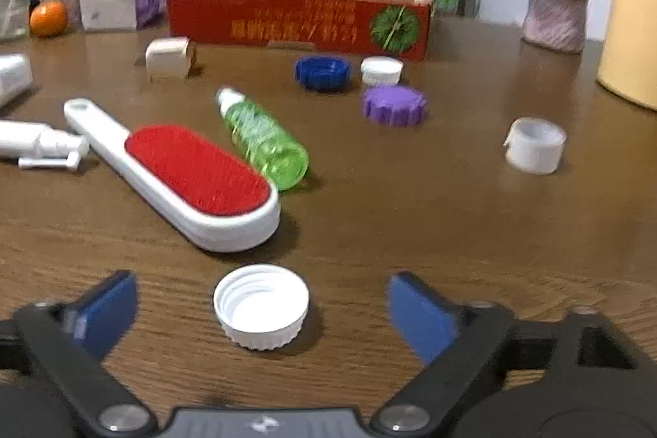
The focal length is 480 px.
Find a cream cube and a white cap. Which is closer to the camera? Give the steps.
Cream cube: at (170, 57), depth ≈ 47.9 cm
White cap: at (260, 306), depth ≈ 20.6 cm
Compare the depths: 20.6 < 47.9
Answer: white cap
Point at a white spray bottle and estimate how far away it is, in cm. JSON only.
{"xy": [32, 141], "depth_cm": 32.7}
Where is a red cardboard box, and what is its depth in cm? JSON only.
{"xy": [298, 18], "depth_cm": 54.3}
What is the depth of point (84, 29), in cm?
71.7
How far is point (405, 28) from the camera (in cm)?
51.6
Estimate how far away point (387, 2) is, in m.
0.506
